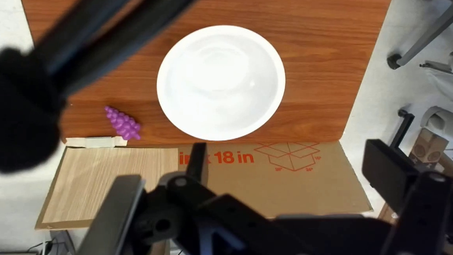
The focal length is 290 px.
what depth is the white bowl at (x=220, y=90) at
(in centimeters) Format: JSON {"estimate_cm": 54.3}
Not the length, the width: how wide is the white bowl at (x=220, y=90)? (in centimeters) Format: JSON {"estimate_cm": 20.6}
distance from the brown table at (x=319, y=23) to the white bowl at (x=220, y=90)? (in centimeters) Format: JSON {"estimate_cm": 21.1}
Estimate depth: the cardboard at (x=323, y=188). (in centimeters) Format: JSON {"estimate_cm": 57.1}
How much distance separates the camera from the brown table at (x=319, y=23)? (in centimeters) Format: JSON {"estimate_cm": 49.8}
